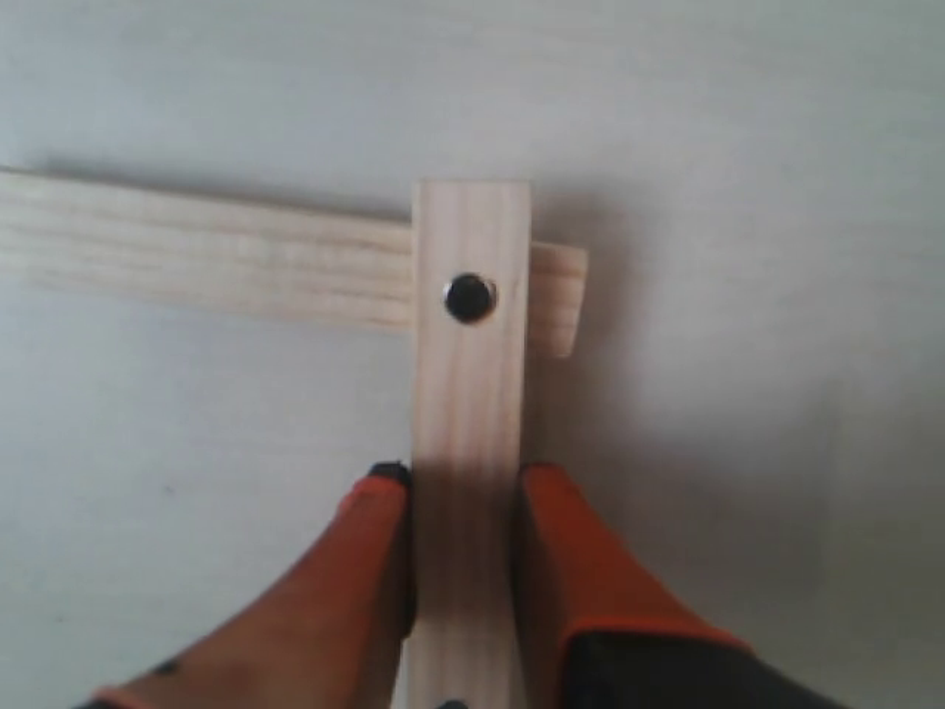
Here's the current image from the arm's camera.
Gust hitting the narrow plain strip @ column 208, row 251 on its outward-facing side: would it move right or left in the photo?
right

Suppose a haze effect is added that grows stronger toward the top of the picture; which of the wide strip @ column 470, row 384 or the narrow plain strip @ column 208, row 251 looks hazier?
the narrow plain strip

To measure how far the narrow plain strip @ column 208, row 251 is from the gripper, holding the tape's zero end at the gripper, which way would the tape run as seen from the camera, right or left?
left

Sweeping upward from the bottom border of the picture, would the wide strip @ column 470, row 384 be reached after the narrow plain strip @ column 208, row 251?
no

